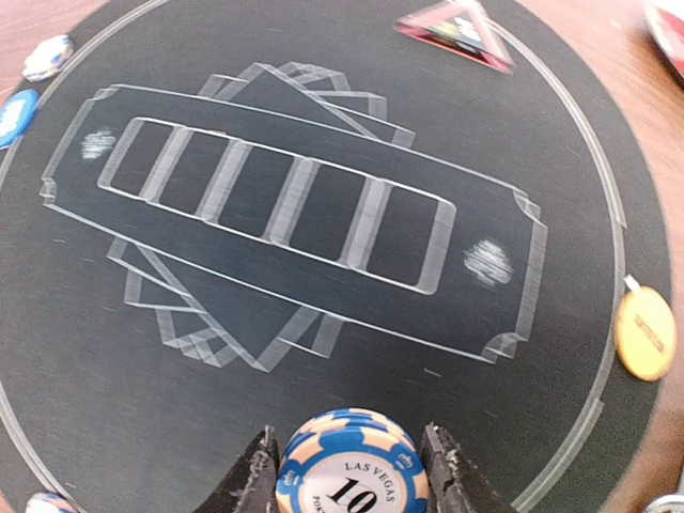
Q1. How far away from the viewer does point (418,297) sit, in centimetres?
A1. 15.3 centimeters.

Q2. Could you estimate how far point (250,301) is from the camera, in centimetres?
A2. 15.0 centimeters.

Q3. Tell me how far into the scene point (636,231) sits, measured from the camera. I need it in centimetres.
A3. 16.6 centimeters.

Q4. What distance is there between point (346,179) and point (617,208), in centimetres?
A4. 15.7 centimeters.

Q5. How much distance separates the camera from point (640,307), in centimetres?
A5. 15.0 centimeters.

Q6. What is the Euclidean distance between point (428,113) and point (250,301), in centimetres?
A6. 12.9 centimeters.

